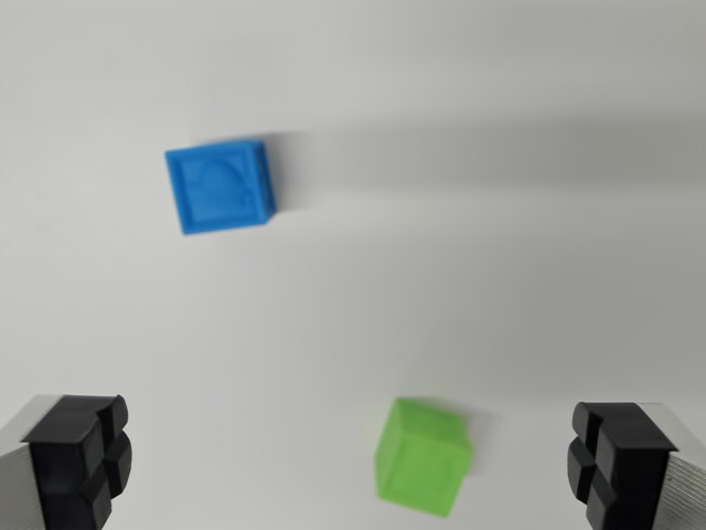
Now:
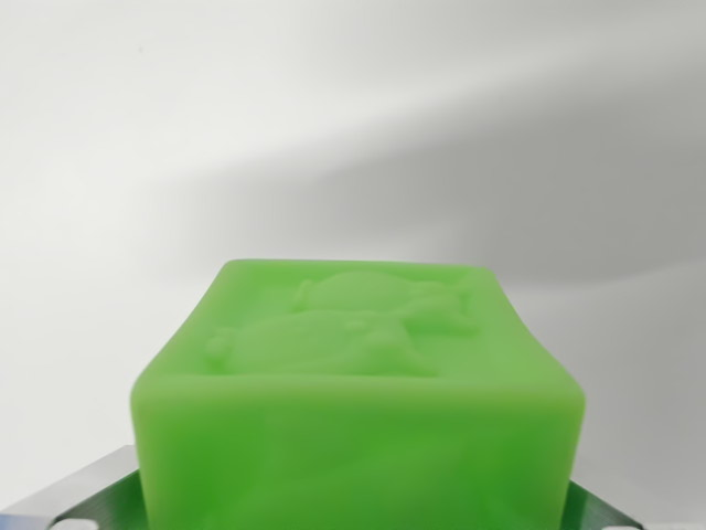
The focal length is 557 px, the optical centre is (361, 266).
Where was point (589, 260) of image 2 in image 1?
[515, 450]
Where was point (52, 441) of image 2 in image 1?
[231, 477]
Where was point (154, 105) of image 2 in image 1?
[341, 339]
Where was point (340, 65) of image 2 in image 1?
[427, 343]
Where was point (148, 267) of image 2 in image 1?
[312, 406]
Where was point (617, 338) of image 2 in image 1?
[520, 489]
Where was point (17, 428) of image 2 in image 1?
[216, 467]
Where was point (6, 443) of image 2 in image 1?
[207, 473]
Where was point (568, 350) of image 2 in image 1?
[496, 490]
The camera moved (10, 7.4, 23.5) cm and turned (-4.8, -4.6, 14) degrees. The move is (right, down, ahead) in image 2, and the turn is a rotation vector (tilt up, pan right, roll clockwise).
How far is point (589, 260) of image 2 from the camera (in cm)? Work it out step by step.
Match in image 1: (515, 450)
Lens distortion: small
With the camera's turn undone = (515, 450) rotated by (4.8, 4.6, -14) degrees = (595, 356)
Shift in y = 356 - 260 = 96 px
Pixels from centre = 356 - 266 = 90 px
Depth = (focal length * move down - pixels from centre * move ahead) / shift = (557 * 7.4 - 90 * 23.5) / 96 = (4121.8 - 2115) / 96 = 2006.8 / 96 = 20.9 cm
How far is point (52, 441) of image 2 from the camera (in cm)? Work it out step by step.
Match in image 1: (231, 477)
Lens distortion: small
With the camera's turn undone = (231, 477) rotated by (4.8, 4.6, -14) degrees = (327, 442)
Shift in x = 327 - 52 = 275 px
Pixels from centre = 327 - 361 = -34 px
Depth = (focal length * move right - pixels from centre * move ahead) / shift = (557 * 10 - (-34) * 23.5) / 275 = (5570 - (-799)) / 275 = 6369 / 275 = 23.2 cm
